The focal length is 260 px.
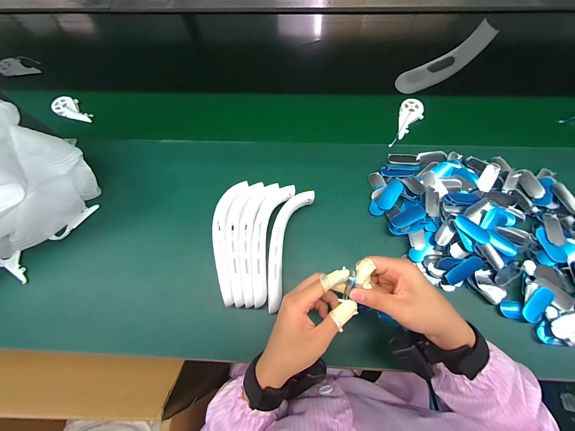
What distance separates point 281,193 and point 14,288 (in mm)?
476

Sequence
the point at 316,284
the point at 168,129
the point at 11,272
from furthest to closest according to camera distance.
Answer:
the point at 168,129, the point at 11,272, the point at 316,284

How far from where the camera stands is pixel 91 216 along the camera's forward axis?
478 millimetres

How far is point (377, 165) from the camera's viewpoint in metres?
0.484

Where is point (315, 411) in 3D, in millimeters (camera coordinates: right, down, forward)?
(30, 212, 278)

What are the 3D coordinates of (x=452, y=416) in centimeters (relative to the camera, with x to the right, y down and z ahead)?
(17.3, 21.0, 26.7)

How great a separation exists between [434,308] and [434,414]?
0.109m

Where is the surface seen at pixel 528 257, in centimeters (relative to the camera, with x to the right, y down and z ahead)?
(38.4, 6.8, 40.6)

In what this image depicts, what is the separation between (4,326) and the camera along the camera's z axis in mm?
443

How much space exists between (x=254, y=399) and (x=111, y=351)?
0.287 metres

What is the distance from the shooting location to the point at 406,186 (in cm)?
45.1

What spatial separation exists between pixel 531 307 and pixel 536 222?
14.4 cm

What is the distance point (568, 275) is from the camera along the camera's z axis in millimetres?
396

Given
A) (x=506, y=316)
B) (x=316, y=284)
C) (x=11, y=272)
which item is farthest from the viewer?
(x=11, y=272)

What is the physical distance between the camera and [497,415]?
0.899ft

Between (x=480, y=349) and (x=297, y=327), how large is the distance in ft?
0.655

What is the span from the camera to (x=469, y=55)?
0.526 meters

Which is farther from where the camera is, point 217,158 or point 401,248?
point 217,158

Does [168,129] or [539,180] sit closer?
[539,180]

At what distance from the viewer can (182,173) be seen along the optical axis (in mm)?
497

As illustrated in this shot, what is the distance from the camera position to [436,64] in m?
0.541

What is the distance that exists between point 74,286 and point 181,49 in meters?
1.150
